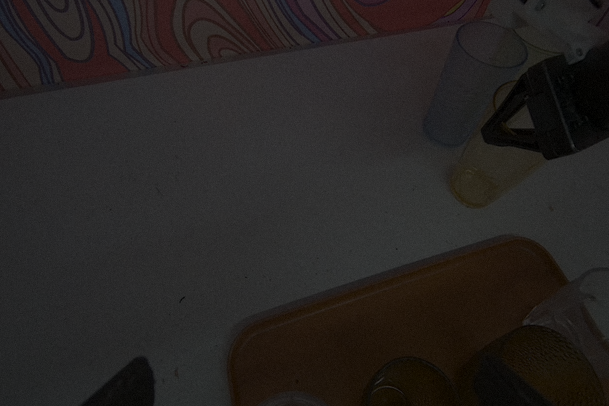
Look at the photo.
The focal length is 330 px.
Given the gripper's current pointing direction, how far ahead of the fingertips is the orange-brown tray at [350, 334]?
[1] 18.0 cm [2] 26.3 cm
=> [1]
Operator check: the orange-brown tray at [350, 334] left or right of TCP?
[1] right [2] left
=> [1]
